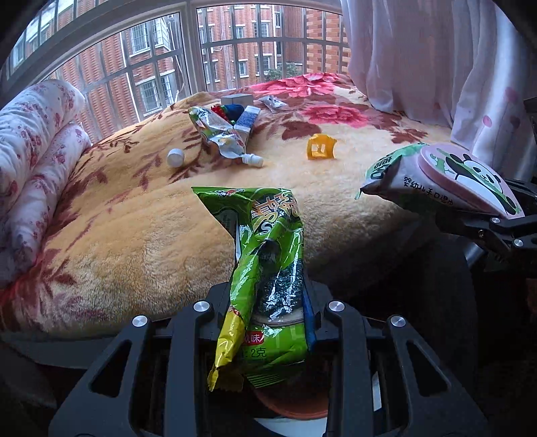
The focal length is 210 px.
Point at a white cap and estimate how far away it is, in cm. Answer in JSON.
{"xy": [248, 158], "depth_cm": 28.3}
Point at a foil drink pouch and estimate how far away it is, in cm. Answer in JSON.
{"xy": [261, 335], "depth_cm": 7.4}
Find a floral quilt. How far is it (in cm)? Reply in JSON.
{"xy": [131, 243], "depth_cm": 19.2}
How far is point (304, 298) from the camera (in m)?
0.086
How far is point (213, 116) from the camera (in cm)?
30.3
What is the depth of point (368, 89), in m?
0.572
